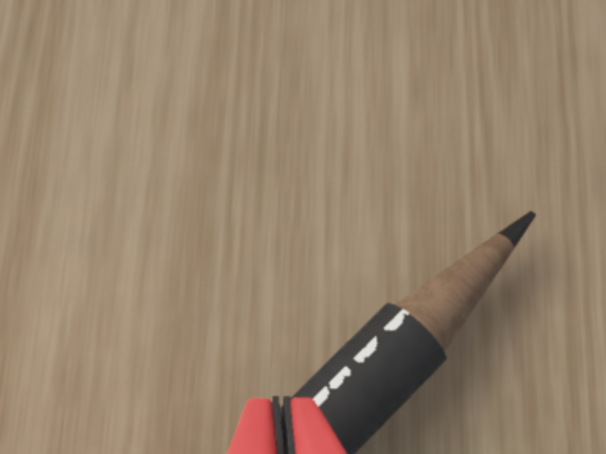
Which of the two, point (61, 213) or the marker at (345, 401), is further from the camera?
Point (61, 213) is more distant.

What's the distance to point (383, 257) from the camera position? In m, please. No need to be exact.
About 0.17 meters from the camera.

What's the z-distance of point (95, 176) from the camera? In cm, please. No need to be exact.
Estimated at 17 centimeters.

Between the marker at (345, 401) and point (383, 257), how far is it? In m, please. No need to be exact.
Around 0.04 meters.

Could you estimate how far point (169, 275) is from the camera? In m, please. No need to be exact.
Close to 0.16 meters.

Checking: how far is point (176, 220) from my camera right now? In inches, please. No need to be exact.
The depth is 7 inches.

